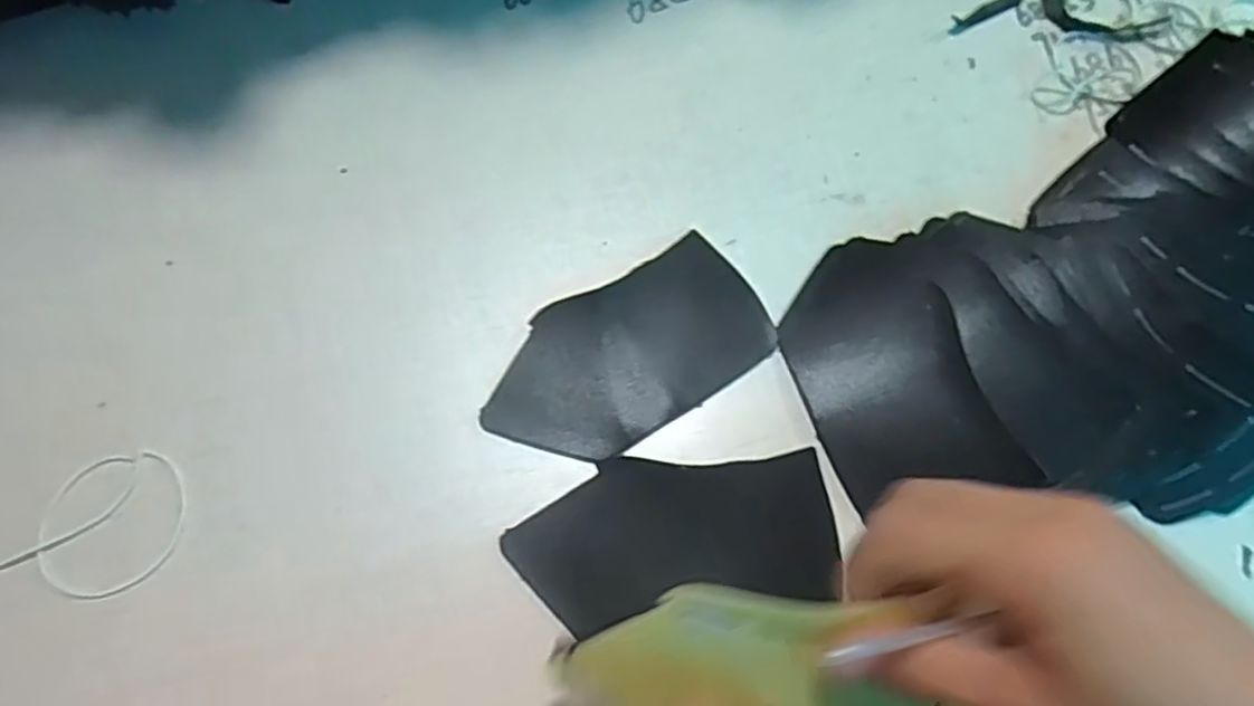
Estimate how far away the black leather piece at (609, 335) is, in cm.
32.9
